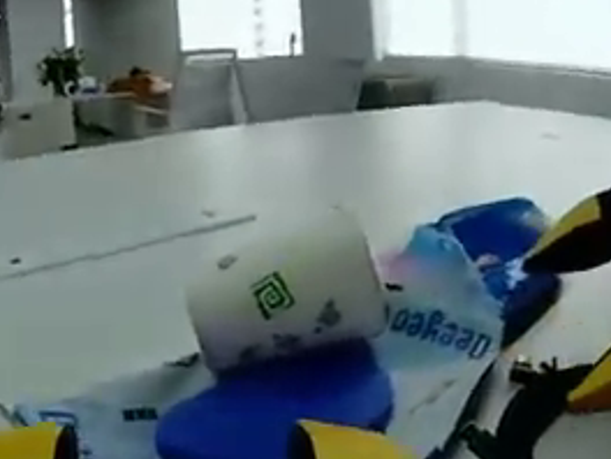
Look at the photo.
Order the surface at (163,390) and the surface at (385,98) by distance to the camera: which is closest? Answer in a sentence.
From the camera's viewpoint, the closer of the surface at (163,390) and the surface at (385,98) is the surface at (163,390).
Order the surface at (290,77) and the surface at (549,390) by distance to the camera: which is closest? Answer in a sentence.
From the camera's viewpoint, the closer of the surface at (290,77) and the surface at (549,390) is the surface at (549,390).
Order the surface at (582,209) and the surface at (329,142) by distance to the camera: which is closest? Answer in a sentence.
From the camera's viewpoint, the closer of the surface at (582,209) and the surface at (329,142) is the surface at (582,209).
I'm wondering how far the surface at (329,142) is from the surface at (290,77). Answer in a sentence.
Measured point to point, the surface at (290,77) and the surface at (329,142) are 105.3 cm apart.
